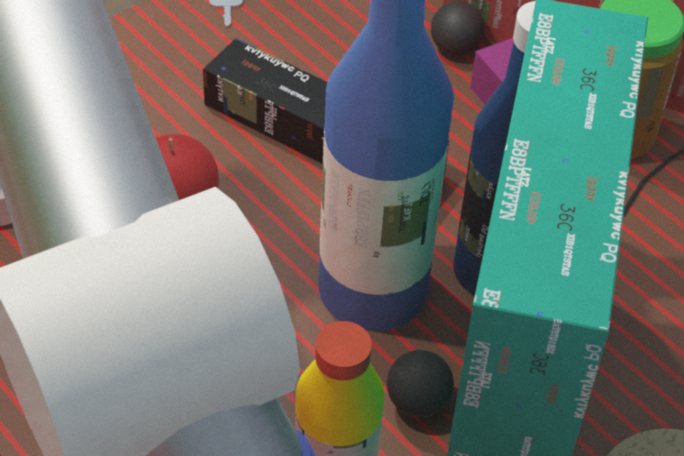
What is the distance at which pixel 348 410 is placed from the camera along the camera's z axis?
792 millimetres

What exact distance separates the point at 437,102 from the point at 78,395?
41.5 centimetres

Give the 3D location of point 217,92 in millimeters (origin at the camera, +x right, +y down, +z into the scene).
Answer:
(-93, -101, 1090)

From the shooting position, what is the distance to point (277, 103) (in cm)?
105.9

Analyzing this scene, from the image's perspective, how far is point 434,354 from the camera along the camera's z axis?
3.018ft

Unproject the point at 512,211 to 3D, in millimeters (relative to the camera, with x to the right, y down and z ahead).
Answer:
(81, -8, 685)

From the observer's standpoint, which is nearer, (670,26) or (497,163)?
(497,163)

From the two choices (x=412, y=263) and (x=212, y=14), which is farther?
(x=212, y=14)

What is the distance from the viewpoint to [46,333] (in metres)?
0.47

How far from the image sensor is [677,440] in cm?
92.4

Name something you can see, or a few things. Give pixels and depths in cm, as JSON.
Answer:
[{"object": "bottle", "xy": [341, 395], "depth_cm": 78.6}]

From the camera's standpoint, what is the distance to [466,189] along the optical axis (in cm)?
94.7

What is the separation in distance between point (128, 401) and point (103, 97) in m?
0.12

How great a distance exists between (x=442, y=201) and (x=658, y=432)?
9.26 inches

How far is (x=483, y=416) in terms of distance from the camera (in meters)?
0.71

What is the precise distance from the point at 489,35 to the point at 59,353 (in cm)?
75.2

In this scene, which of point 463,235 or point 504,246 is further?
point 463,235

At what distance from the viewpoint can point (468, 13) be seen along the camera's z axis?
1.13 meters
